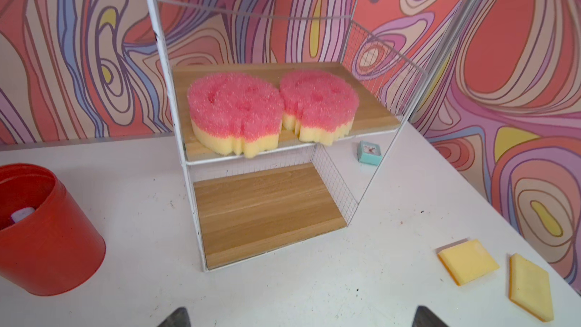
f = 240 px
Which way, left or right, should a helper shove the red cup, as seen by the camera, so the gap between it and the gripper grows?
left
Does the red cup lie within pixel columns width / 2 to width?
no
